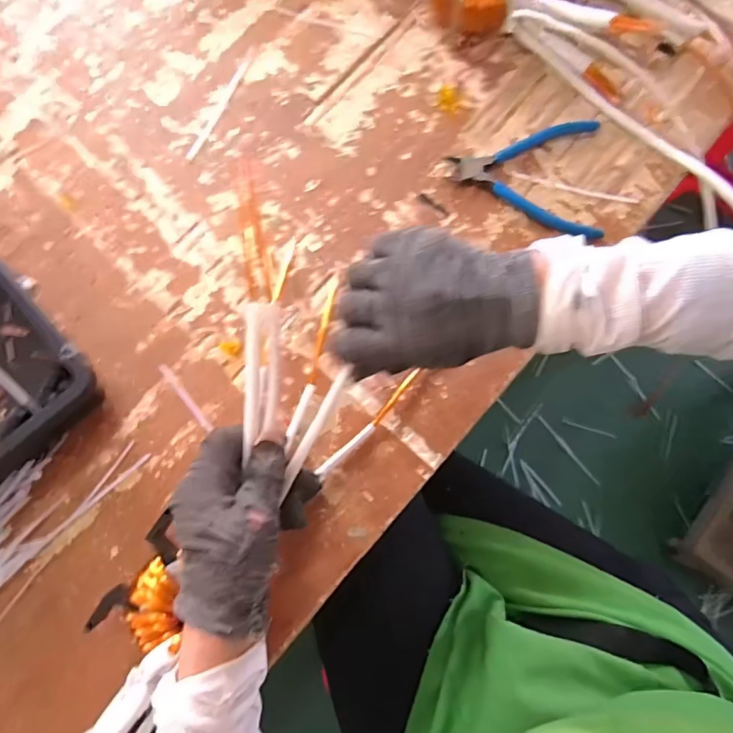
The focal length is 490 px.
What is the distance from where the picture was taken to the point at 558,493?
1.125 m

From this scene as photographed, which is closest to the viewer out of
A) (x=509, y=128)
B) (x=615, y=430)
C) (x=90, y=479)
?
(x=90, y=479)

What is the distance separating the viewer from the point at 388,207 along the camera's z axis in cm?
46.5

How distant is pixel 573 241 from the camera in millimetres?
316

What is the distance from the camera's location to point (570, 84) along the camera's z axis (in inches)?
19.83

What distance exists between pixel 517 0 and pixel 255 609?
0.552 metres

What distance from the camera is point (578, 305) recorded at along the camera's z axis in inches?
11.66

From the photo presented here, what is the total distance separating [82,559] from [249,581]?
19.1cm

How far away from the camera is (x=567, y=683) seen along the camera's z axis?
1.279 ft

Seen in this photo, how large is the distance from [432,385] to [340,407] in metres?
0.080

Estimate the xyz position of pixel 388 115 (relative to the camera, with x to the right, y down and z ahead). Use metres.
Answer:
(0.020, -0.243, 0.490)

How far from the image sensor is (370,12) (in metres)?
0.518

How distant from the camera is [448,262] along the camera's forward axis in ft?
0.976

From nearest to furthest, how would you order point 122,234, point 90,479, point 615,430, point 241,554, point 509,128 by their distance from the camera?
1. point 241,554
2. point 90,479
3. point 122,234
4. point 509,128
5. point 615,430

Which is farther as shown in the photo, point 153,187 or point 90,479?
point 153,187

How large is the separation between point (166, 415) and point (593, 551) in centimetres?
44.6

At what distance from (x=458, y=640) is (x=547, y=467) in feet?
2.495

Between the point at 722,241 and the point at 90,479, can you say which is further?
the point at 90,479

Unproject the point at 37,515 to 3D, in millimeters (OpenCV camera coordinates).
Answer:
(-268, 121, 377)

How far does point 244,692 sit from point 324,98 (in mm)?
502

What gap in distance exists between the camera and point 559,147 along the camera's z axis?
0.488 m

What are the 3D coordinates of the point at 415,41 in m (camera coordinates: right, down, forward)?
(0.047, -0.324, 0.511)
